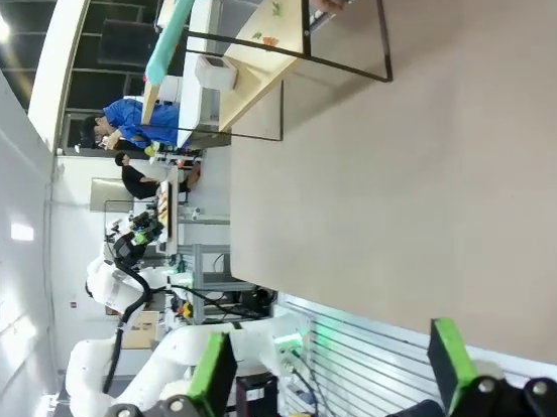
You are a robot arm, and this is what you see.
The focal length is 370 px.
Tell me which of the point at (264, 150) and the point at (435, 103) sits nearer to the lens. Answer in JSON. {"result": "point at (435, 103)"}
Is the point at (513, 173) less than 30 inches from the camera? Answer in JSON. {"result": true}
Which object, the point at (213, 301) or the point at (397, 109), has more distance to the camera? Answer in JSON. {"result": "point at (213, 301)"}
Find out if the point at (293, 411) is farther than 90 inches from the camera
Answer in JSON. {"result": false}
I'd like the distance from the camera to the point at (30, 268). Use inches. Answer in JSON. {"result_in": 148.9}
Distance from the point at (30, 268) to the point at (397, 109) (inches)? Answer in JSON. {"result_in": 184.2}
